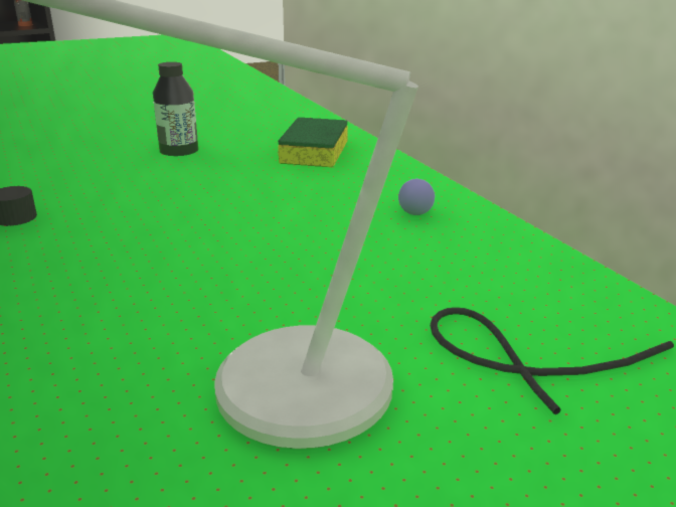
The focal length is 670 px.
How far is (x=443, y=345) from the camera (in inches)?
20.20

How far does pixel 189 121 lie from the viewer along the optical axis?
892 mm

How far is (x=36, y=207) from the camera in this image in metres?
0.747

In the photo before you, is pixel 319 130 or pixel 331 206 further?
pixel 319 130

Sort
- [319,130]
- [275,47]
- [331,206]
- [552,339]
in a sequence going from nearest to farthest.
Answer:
1. [275,47]
2. [552,339]
3. [331,206]
4. [319,130]

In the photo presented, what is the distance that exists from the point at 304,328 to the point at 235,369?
0.220ft

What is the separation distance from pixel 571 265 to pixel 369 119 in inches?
38.05

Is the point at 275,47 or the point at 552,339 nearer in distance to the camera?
the point at 275,47

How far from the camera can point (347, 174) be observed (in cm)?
84.9

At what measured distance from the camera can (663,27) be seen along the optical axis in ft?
2.684

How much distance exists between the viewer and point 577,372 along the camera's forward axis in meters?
0.482

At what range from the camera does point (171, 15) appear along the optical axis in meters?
0.369

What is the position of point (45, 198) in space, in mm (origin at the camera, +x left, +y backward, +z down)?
(328, -770, -62)

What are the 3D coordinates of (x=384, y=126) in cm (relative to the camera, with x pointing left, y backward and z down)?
(-2.6, -36.7, -6.9)

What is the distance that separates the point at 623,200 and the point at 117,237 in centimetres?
66.8

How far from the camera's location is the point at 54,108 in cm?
110.5

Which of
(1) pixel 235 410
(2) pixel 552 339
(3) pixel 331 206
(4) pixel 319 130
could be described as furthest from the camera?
(4) pixel 319 130

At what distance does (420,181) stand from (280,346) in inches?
12.01

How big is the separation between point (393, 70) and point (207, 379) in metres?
0.255

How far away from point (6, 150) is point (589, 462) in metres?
0.828

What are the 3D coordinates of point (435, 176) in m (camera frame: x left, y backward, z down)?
(-0.123, -0.846, -0.097)

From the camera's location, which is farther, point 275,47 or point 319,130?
point 319,130

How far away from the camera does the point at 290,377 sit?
45.3 cm
